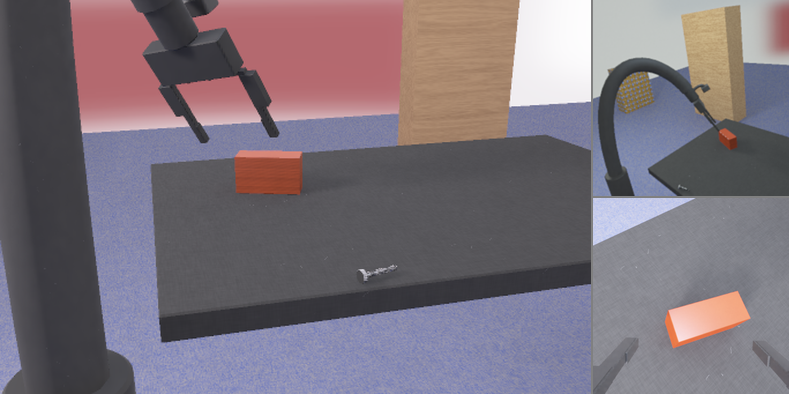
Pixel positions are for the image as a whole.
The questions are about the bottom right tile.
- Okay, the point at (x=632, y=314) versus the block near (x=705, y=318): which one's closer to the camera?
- The block near (x=705, y=318).
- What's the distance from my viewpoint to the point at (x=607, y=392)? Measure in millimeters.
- Approx. 211 mm.
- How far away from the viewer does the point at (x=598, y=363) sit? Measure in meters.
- Approx. 0.221 m.
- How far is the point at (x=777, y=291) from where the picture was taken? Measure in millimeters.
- Approx. 318 mm.
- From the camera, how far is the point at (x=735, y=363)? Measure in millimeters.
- Approx. 256 mm.
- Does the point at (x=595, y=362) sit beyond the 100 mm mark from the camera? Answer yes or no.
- Yes.
